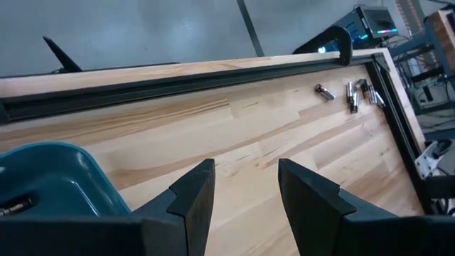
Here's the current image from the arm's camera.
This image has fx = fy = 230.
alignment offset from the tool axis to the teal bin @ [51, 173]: 18.0 cm left, 5.9 cm down.
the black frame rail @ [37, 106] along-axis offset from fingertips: 12.0 cm.
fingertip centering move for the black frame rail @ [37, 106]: 19.8 cm left, 0.1 cm up.
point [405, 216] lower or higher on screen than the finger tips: Lower.
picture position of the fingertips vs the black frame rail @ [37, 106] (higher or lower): Lower.
